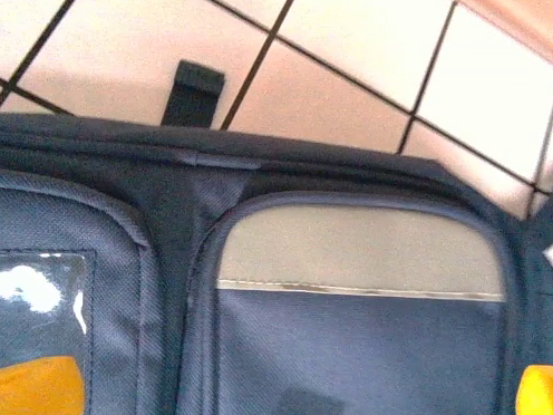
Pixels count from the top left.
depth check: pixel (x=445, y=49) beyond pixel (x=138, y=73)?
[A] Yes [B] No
[A]
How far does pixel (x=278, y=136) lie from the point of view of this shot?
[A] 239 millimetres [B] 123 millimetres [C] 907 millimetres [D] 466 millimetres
[A]
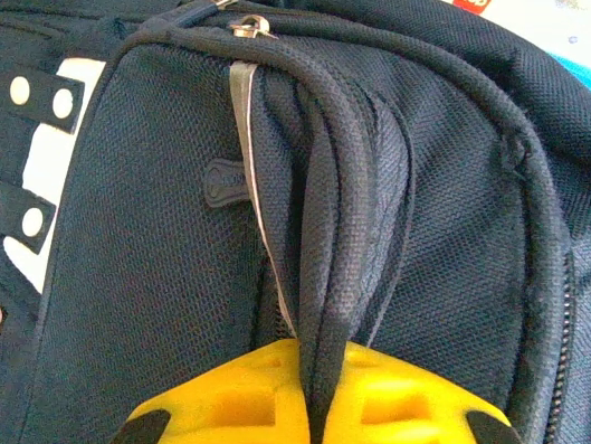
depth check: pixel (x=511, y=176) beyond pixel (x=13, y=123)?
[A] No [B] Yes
[A]
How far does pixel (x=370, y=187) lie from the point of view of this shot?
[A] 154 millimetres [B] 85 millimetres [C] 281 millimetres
[B]
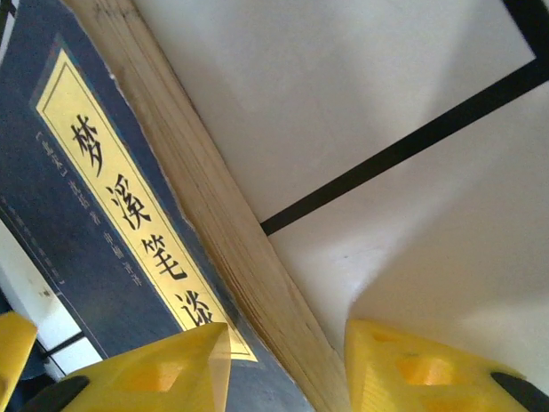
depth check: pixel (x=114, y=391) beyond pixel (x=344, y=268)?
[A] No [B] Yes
[A]
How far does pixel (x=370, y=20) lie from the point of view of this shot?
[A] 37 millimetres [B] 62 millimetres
[B]
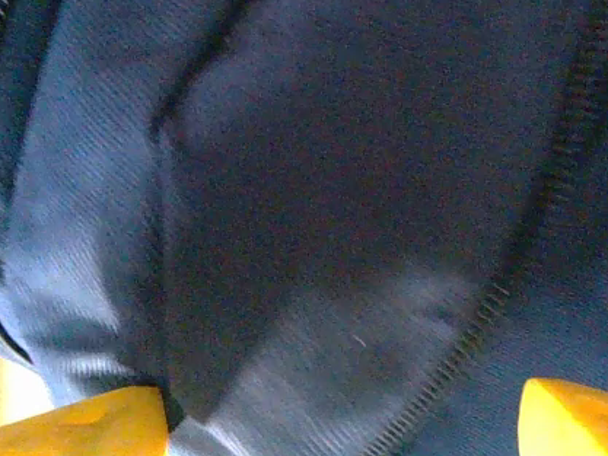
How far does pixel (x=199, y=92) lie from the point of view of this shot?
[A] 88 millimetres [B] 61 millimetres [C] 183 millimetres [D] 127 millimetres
[A]
